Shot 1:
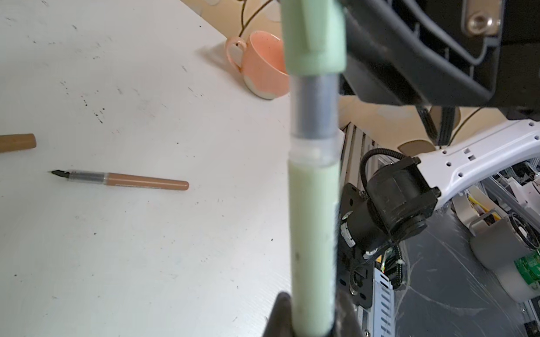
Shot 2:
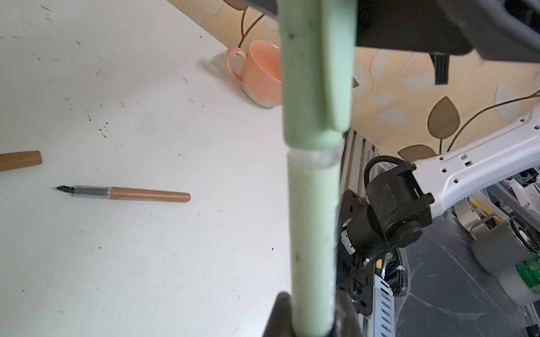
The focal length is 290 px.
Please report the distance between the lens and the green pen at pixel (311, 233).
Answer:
Roughly 2.4 inches.
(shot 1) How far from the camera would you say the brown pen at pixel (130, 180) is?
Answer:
13.2 inches.
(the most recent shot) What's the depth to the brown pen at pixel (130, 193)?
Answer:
13.5 inches or so.
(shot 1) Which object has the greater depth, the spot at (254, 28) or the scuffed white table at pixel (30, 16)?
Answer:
Farther: the spot at (254, 28)
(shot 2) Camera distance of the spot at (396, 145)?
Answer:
The camera is 27.2 inches from the spot at (396, 145).
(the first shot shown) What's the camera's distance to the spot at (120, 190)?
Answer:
Estimated at 13.1 inches.
